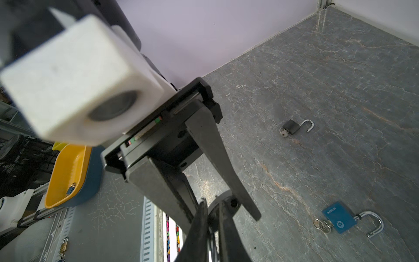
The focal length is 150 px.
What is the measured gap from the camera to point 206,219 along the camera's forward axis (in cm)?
7.9

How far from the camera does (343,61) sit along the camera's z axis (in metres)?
0.429

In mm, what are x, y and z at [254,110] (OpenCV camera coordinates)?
(136, -47, 469)

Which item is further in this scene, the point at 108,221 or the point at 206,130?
the point at 108,221

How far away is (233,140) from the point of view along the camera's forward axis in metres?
0.447

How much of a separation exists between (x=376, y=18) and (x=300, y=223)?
61.1cm

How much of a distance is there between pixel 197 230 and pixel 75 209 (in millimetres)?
774

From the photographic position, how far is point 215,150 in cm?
10.6

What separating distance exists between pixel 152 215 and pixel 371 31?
83.0 centimetres

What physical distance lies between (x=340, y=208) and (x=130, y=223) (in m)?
0.537

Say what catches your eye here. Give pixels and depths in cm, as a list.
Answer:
- black padlock [292, 127]: 38.5 cm
- key [322, 225]: 28.1 cm
- blue padlock [339, 218]: 26.8 cm
- tabletop [340, 68]: 42.2 cm

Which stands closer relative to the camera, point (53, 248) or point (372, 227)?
point (372, 227)

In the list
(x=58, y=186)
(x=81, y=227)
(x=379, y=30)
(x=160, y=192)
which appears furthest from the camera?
(x=58, y=186)

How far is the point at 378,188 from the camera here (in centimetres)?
27.6

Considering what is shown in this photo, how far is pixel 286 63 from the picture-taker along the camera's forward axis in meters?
0.509

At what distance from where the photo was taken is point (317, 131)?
0.365 meters

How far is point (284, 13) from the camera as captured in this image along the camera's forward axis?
1.909ft

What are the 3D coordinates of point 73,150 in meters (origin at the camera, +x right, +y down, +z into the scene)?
(-0.610, 0.103, 0.646)
